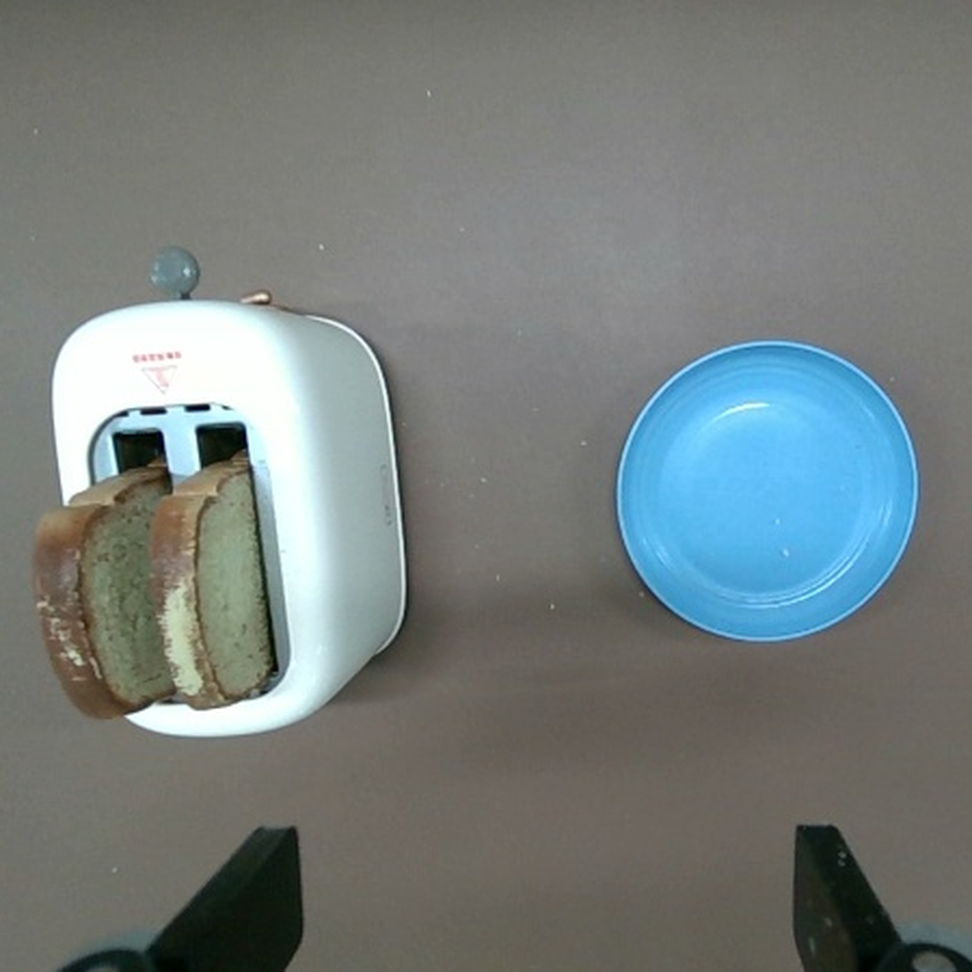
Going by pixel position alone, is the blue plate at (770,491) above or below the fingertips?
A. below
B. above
B
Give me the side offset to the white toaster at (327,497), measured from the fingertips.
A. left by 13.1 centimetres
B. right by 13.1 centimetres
A
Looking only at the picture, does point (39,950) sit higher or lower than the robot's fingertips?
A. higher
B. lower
B
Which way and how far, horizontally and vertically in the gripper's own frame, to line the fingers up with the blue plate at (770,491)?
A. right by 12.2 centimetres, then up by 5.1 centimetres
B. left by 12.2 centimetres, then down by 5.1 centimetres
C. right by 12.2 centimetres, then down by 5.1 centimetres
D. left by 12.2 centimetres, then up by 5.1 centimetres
A
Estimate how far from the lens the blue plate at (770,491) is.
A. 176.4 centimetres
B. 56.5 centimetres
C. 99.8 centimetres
B
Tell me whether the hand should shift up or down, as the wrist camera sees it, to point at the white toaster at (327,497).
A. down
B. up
B
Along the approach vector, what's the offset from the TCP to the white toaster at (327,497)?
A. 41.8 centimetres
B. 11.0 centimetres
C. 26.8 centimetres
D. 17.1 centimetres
C
